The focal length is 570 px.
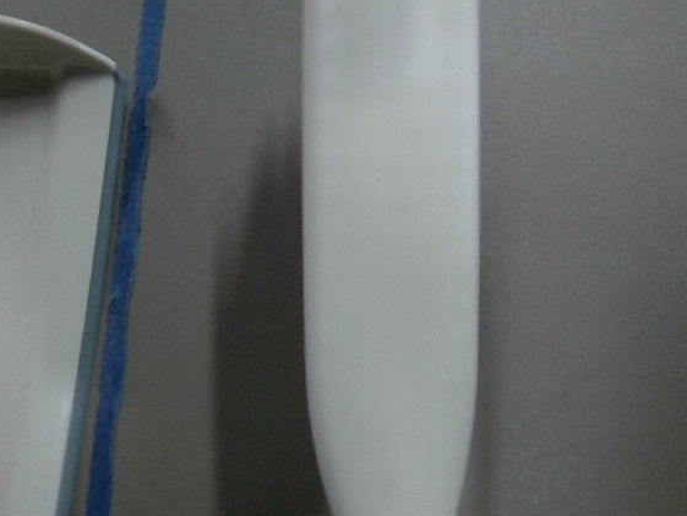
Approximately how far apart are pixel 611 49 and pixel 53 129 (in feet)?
0.77

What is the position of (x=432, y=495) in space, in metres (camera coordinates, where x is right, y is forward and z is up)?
(0.020, 0.125, -0.052)

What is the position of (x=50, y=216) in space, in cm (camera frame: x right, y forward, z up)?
(-12.0, 23.0, 1.7)

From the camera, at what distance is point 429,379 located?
0.13 metres

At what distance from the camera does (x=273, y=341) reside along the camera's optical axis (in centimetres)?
23.0

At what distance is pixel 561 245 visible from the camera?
23.4 centimetres

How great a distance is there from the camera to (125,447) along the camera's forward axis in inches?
8.95

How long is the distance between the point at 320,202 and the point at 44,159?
6.18 inches

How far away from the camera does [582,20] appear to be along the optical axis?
23.9 centimetres

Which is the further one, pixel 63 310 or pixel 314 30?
pixel 63 310

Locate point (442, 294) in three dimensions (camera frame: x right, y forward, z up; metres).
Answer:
(0.022, 0.128, -0.008)

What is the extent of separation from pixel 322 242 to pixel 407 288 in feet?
0.07

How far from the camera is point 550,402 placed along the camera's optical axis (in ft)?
0.76

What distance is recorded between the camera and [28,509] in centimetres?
22.1

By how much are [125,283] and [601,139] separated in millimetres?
206

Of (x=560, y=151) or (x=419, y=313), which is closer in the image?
(x=419, y=313)

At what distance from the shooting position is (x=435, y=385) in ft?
0.42

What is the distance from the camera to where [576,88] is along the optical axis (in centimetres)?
23.7

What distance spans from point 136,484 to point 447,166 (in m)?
0.18

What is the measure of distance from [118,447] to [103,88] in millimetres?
147

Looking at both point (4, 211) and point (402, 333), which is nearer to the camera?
point (402, 333)
